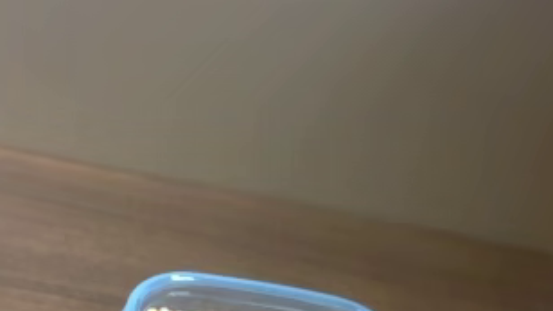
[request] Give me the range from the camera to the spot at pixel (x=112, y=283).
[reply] around 42.9 cm
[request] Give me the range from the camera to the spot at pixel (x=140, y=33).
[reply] around 56.8 cm
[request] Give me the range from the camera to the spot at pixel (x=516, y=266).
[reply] around 65.8 cm
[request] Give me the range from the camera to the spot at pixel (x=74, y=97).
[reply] around 58.2 cm
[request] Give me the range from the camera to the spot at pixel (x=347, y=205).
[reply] around 66.9 cm
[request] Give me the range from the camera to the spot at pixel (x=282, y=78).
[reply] around 60.3 cm
